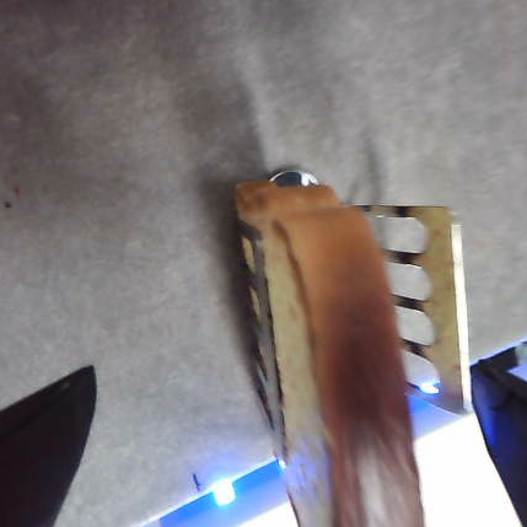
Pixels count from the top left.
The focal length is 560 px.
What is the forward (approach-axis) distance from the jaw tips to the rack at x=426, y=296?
In the pointing direction, the distance still to close between the jaws and the rack at x=426, y=296 is 97 mm.

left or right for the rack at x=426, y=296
To center on the rack at x=426, y=296, the arm must translate right.

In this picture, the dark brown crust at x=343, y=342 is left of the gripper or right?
In the photo, the dark brown crust at x=343, y=342 is found to the right of the gripper.

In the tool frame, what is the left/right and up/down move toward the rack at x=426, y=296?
The sideways and vertical offset from the gripper's axis to the rack at x=426, y=296 is 58 mm right and 20 mm down.

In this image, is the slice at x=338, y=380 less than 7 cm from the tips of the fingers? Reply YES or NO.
YES.

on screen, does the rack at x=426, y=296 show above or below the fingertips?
The rack at x=426, y=296 appears above the fingertips in the camera image.

